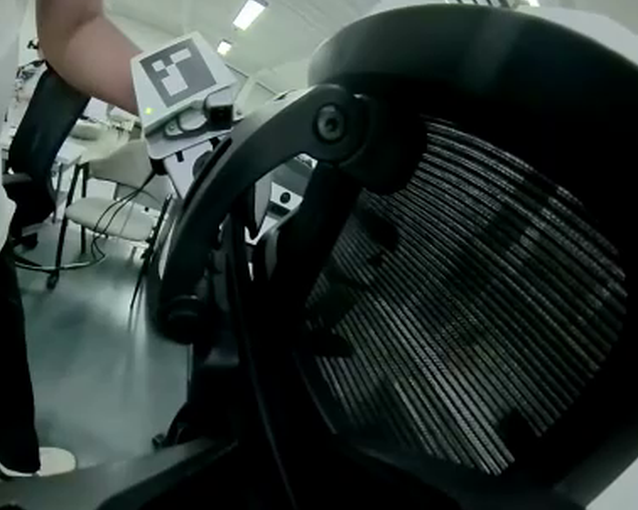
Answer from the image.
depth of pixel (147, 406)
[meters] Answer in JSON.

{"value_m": 0.777}

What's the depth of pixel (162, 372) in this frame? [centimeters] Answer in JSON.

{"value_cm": 95.9}

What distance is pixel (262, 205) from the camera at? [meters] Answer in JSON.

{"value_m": 0.251}

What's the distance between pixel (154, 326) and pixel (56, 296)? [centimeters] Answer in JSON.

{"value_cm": 56.4}

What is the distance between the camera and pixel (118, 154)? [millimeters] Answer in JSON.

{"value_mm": 1163}

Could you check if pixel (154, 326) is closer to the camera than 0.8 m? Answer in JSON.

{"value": false}

